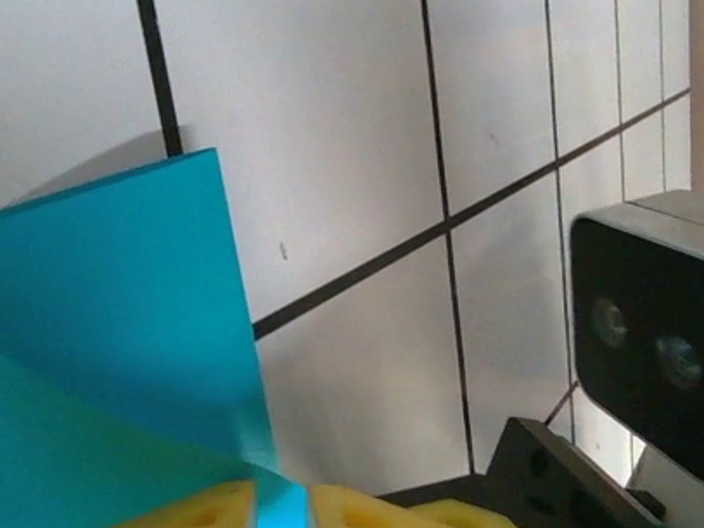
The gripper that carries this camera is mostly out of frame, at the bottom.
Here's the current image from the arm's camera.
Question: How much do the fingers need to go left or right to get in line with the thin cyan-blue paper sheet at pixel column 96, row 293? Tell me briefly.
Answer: 2.8 centimeters left or so.

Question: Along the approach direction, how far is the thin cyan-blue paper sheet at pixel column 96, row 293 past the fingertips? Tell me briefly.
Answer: Approximately 2.4 centimeters.

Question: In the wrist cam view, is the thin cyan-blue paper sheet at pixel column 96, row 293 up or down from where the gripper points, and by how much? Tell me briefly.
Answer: 2.2 centimeters up.

